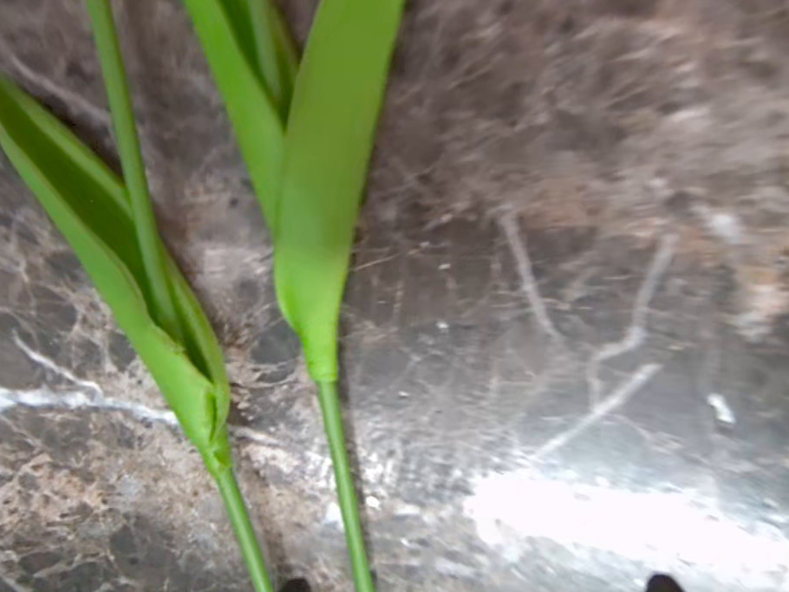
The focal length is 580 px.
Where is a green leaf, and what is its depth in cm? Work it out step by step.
Pixel: (335, 95)
Edge pixels: (290, 113), (374, 129)
Span in the image = √((374 − 290)² + (129 − 113)²) = 86 px
True span ≈ 1.9 cm
Distance = focal length × true span ÷ span in the image = 580 × 1.9 ÷ 86 = 12.8 cm
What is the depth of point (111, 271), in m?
0.14
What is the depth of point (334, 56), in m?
0.13
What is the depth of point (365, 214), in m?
0.15
